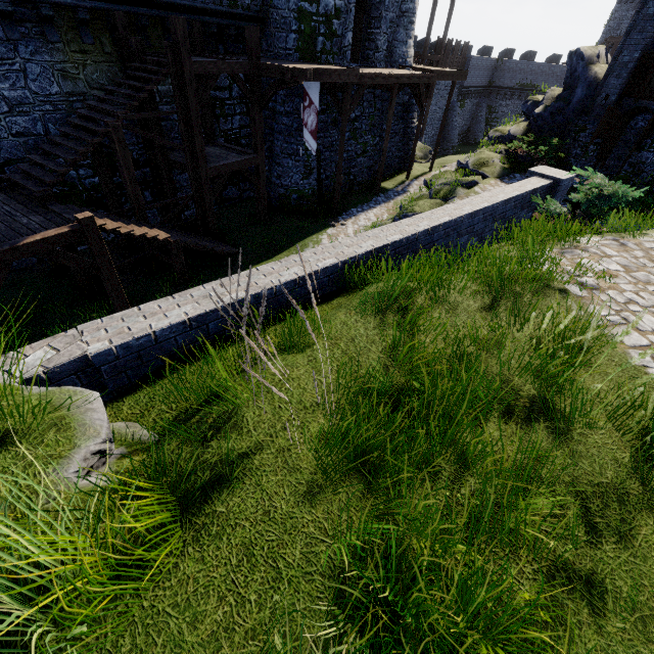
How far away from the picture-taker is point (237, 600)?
177cm

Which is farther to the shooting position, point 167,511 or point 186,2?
point 186,2

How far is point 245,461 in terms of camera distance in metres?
2.37

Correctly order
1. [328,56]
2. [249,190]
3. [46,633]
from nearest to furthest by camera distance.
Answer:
1. [46,633]
2. [328,56]
3. [249,190]

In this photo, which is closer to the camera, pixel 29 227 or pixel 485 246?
pixel 485 246

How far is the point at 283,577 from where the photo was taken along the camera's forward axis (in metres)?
1.86

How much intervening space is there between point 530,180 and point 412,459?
942 centimetres

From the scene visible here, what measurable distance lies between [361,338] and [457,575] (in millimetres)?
2242

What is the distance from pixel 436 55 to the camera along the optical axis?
2709 cm

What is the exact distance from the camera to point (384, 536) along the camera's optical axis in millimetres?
2053

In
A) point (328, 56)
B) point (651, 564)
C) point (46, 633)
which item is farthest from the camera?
point (328, 56)

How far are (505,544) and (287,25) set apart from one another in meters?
19.1

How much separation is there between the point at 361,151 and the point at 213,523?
2129 cm

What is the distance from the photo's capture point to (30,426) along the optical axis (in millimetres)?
2170

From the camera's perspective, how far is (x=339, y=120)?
17.5 m

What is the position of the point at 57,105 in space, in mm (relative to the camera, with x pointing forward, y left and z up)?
(10609, 8736, 7178)

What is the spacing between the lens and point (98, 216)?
9188mm

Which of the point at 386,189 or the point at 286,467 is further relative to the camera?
the point at 386,189

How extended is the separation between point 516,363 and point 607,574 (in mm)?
1622

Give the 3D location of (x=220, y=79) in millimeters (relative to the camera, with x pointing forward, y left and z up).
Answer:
(14695, 4799, 11136)

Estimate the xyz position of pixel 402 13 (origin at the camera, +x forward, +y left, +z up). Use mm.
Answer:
(18125, -4163, 17360)

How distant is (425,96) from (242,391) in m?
22.4

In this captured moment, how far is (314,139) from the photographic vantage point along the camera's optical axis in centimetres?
1405
